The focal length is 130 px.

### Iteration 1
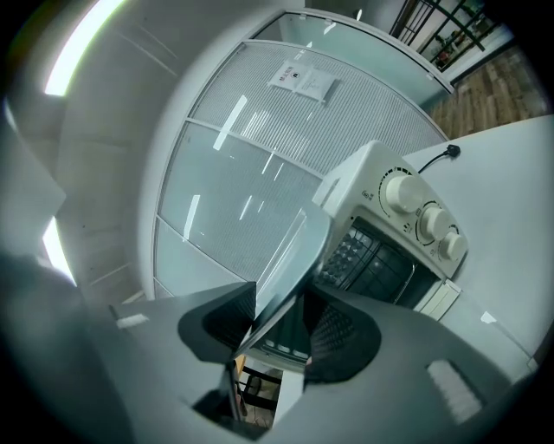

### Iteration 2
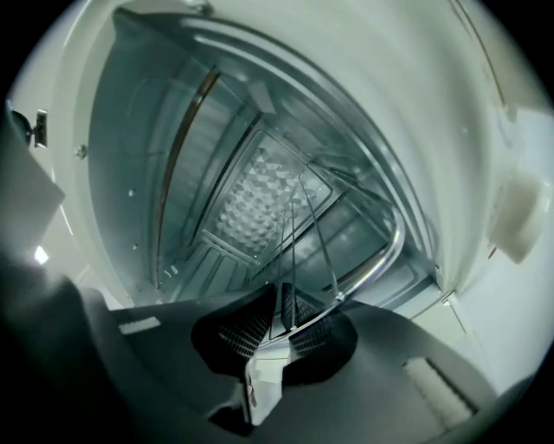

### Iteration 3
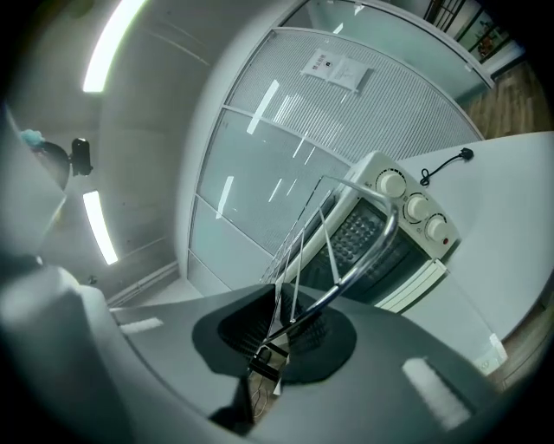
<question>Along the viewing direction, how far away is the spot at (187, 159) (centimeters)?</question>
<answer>139.6 centimeters.</answer>
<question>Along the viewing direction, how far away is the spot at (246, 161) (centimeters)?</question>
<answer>112.1 centimeters.</answer>
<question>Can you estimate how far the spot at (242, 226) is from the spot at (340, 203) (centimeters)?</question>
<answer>124.9 centimeters.</answer>
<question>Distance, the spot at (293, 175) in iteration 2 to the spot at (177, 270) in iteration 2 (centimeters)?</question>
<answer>30.7 centimeters.</answer>
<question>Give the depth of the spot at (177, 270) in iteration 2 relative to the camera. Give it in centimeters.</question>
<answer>22.0 centimeters.</answer>
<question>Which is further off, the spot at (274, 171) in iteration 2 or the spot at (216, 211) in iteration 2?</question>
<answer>The spot at (216, 211) in iteration 2.</answer>
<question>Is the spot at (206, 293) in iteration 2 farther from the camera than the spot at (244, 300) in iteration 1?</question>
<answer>Yes.</answer>
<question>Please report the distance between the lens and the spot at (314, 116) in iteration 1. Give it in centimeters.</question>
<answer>76.4 centimeters.</answer>
